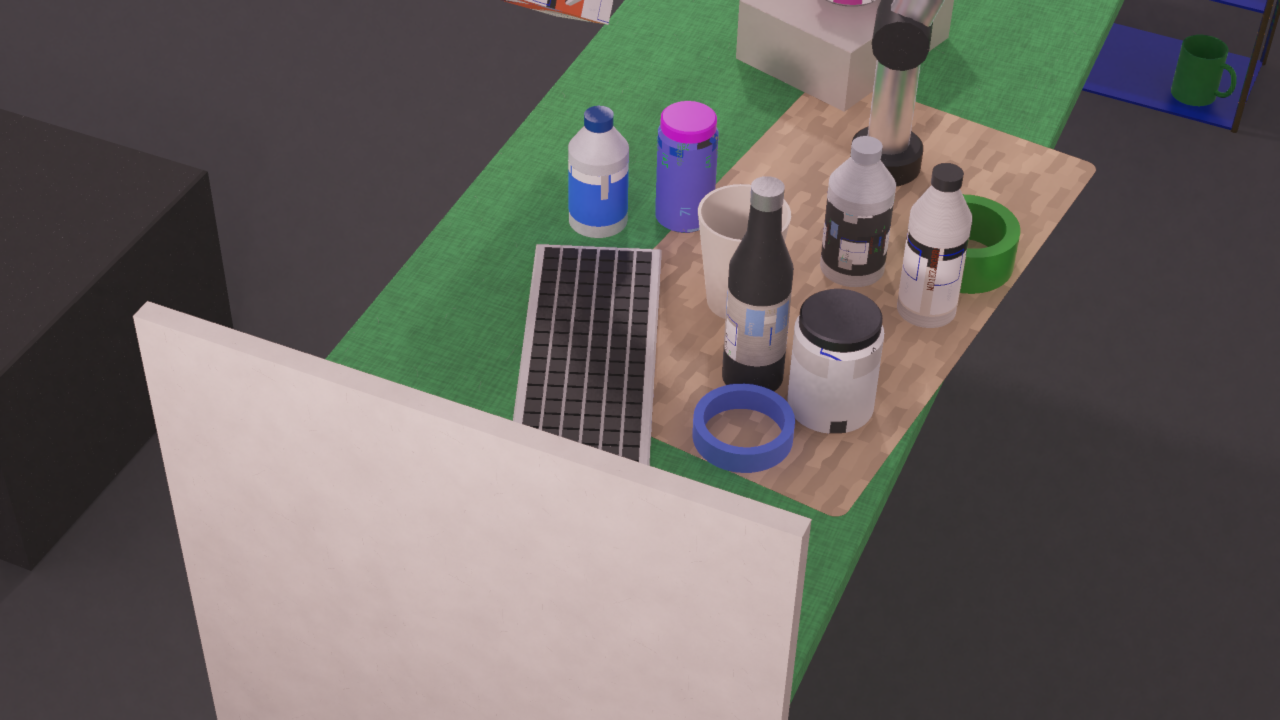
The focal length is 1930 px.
**I'd like the distance from the camera to the spot at pixel (344,594). (in feet)**
5.5

**Say the depth of the jar at (835,361). (in feet)**
5.8

**which one is more distant the spot at pixel (237,13) or the bottle at (935,251)**
spot at pixel (237,13)

**Please give distance of the jar at (835,361) from the bottle at (935,251). (in feet)**
0.6

